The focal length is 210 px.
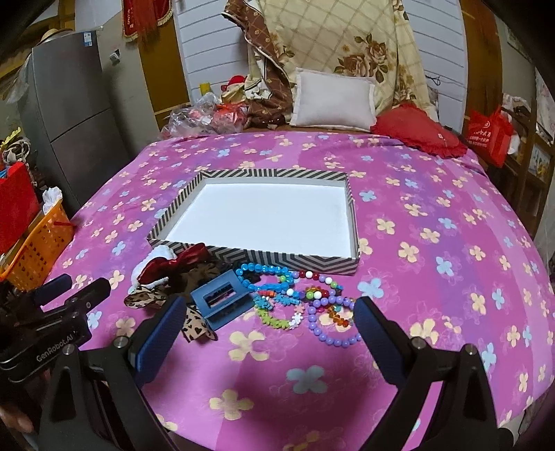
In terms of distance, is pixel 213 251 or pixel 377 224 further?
pixel 377 224

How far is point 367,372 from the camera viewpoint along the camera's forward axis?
177 mm

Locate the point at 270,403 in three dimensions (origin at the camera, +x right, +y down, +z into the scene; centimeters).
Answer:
(0.3, 17.0, 17.0)

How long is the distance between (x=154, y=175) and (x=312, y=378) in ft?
2.280

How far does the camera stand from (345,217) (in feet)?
1.158

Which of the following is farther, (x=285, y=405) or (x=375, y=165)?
(x=375, y=165)

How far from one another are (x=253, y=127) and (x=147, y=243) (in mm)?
816

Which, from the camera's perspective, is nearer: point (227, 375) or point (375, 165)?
point (227, 375)

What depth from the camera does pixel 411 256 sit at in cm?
27.5

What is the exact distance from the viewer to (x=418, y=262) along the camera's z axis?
10.47 inches

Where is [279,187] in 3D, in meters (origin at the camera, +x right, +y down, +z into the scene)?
(0.024, -0.105, 0.441)

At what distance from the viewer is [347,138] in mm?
621

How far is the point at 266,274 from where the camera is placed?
292mm

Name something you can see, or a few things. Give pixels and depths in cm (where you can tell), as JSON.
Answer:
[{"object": "blue hair clip", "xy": [222, 304], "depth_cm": 23.2}, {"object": "white fluffy band", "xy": [161, 252]}, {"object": "striped box", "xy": [267, 257], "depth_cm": 27.7}]

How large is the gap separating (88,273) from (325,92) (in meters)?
1.130

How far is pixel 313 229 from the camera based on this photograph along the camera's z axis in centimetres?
34.1

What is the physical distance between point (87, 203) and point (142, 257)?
20.32 inches

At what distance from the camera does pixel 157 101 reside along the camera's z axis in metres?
1.138
